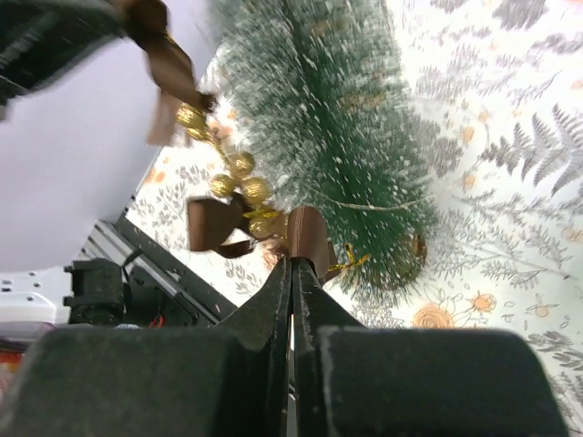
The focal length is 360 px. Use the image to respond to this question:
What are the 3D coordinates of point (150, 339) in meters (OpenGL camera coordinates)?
(-0.014, -0.011, -0.034)

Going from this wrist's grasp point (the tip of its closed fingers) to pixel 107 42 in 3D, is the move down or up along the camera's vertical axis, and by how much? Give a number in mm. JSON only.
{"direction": "up", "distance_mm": 115}

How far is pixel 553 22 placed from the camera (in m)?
0.40

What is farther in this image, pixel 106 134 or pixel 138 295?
pixel 106 134

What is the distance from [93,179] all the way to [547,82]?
2.594ft

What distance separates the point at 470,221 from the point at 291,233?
1.027 feet

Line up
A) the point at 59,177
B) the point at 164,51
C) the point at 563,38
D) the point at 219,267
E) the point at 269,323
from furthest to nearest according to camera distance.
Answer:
the point at 59,177
the point at 219,267
the point at 563,38
the point at 164,51
the point at 269,323

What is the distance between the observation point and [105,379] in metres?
0.03

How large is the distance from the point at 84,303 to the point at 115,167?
1.328 ft

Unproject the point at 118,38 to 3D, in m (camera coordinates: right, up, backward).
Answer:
(-0.092, 0.096, -0.184)

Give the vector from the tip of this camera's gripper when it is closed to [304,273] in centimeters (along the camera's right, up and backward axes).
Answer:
(0.5, 0.2, 2.8)

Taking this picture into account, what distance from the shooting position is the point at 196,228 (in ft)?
0.48

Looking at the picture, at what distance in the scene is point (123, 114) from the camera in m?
0.74

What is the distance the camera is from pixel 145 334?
34 mm

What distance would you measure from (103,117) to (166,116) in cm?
63.5

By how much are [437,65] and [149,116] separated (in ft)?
1.97

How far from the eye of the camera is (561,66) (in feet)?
1.24

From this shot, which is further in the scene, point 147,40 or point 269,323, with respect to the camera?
point 147,40

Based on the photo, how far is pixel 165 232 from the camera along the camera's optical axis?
0.65 m

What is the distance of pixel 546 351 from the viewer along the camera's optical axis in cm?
31.0

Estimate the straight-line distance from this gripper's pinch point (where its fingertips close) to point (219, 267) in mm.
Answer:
415

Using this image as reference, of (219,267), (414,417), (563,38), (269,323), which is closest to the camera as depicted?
(414,417)

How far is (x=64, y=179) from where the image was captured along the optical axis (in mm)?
707

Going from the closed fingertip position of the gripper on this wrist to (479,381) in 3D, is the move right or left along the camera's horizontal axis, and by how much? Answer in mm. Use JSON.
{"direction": "right", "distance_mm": 18}

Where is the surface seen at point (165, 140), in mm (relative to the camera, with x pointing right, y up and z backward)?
(-73, 46, -201)

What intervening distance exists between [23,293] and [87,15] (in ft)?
1.29

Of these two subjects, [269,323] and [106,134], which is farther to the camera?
[106,134]
